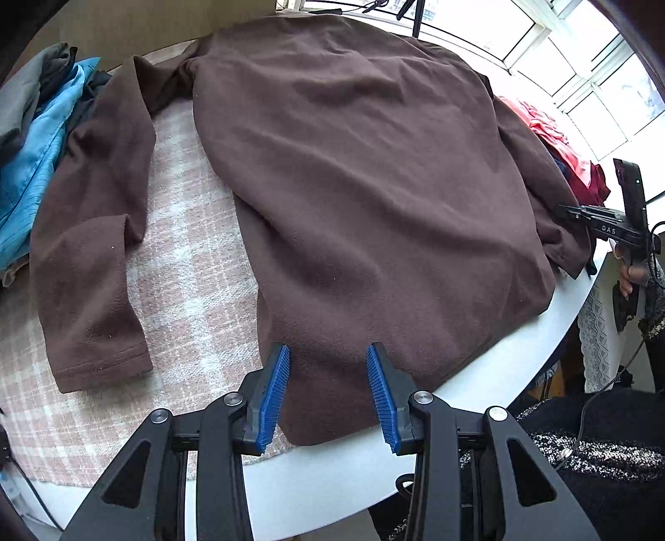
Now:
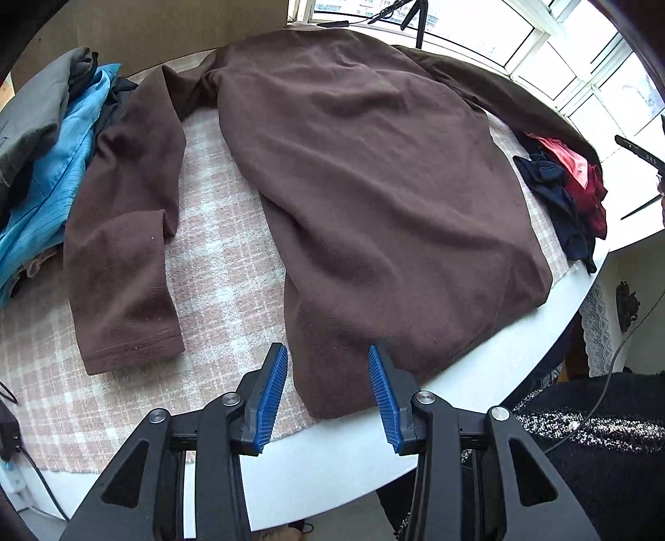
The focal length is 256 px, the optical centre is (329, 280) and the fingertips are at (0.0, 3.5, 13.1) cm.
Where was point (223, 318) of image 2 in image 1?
[192, 334]
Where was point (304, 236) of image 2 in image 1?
[280, 241]
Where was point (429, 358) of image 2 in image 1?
[421, 377]
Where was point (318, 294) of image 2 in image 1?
[295, 306]
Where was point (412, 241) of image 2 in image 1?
[403, 242]
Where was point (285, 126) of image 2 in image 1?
[264, 116]
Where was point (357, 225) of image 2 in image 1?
[341, 225]
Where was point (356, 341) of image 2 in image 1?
[339, 357]
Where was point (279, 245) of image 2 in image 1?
[251, 250]
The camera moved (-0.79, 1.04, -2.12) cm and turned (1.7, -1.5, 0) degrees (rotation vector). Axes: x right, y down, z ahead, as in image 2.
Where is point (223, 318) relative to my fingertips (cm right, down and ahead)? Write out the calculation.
In image 1: (192, 334)
Lens distortion: too large to triangulate
Depth ≈ 15.3 cm
Right of the camera ≈ -6.8 cm
Down from the camera ≈ 2.5 cm
From the fingertips = (right, down, depth) − fingertips = (-6.8, 2.5, 15.3) − (0.0, 3.5, 13.1) = (-6.8, -1.0, 2.2) cm
Would closing now pinch that exact spot? no
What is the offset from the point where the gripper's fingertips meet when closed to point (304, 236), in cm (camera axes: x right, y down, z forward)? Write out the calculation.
In image 1: (280, 241)
Lens distortion: small
Without the rotation = (280, 241) rotated by (-1.7, 1.5, 0) degrees = (287, 249)
Shift in x = 287 − 304 = -17 px
Pixels from centre = 287 − 329 = -42 px
Depth = (focal length × move right − pixels from centre × move ahead) ÷ shift = (256 × (-0.79) − (-42) × (-2.12)) ÷ (-17) = (-202.24 − 89.04) ÷ (-17) = -291.28 ÷ (-17) = 17.1 cm
Right of the camera = (x − centre x) × depth ÷ focal length = (304 − 329) × 17.1 ÷ 256 = -1.7 cm
Down from the camera = (y − centre y) × depth ÷ focal length = (236 − 280) × 17.1 ÷ 256 = -2.9 cm
From the fingertips = (right, down, depth) − fingertips = (-1.7, -2.9, 17.1) − (0.0, 3.5, 13.1) = (-1.7, -6.4, 4.0) cm
Would closing now pinch that exact spot? no
